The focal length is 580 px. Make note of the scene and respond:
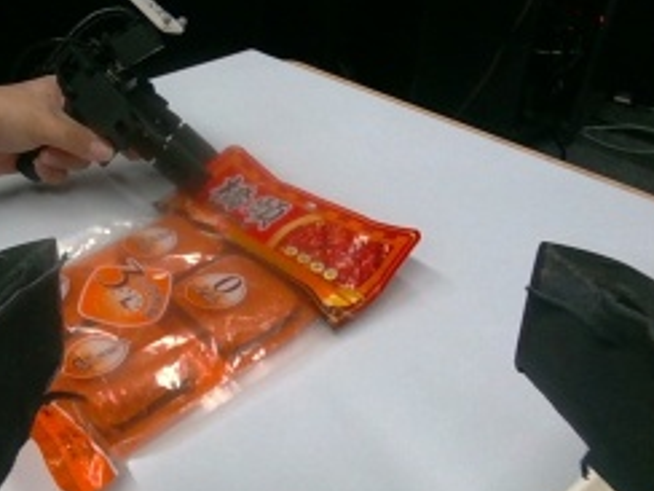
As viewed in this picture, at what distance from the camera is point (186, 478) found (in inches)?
10.31

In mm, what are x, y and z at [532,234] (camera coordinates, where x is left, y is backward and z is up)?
(-141, -438, 8)

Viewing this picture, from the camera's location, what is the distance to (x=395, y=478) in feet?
0.90

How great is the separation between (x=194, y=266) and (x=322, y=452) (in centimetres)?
13.7

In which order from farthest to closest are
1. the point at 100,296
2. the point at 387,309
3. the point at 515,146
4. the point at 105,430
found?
the point at 515,146 → the point at 387,309 → the point at 100,296 → the point at 105,430

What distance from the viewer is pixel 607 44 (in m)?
1.57

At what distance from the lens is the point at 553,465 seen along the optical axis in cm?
28.6

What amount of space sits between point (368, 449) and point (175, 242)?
0.18m

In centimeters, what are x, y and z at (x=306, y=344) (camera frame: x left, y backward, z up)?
(1.3, -33.6, -5.7)

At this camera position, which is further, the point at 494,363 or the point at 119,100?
the point at 119,100

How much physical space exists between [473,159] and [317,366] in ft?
0.91

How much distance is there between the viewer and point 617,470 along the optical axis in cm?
8.4

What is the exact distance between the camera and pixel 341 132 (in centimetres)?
55.9

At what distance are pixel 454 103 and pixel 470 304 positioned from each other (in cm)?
137.1

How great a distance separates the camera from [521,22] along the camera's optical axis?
1.52m

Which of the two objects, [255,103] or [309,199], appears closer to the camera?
[309,199]

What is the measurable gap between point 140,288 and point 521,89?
1.56 m

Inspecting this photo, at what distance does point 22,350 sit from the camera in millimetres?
76

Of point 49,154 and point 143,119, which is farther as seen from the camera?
point 49,154

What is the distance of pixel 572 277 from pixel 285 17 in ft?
5.55

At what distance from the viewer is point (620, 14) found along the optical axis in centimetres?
151.2

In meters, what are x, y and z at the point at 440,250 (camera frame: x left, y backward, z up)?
(-0.076, -0.416, -0.004)

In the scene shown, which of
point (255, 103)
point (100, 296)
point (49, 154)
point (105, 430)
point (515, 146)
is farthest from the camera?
point (255, 103)
